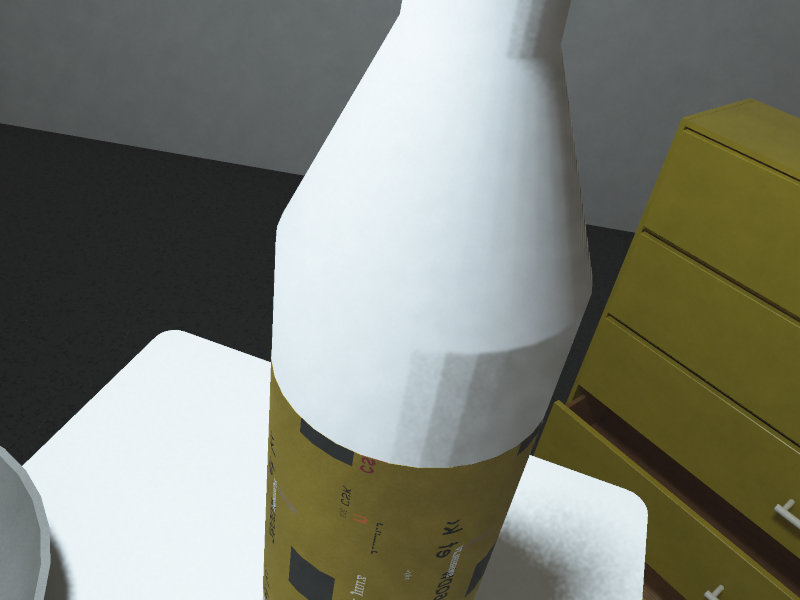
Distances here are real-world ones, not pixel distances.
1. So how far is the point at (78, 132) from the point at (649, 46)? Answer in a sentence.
The distance of the point at (78, 132) from the point at (649, 46) is about 1.90 m.
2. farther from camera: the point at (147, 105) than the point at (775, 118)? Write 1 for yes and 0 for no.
1
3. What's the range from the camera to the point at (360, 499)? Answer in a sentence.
Judging by eye, the point at (360, 499) is 0.17 m from the camera.
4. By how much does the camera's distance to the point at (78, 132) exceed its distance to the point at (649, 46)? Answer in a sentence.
Along the optical axis, the point at (78, 132) is offset behind the point at (649, 46) by 0.35 m.
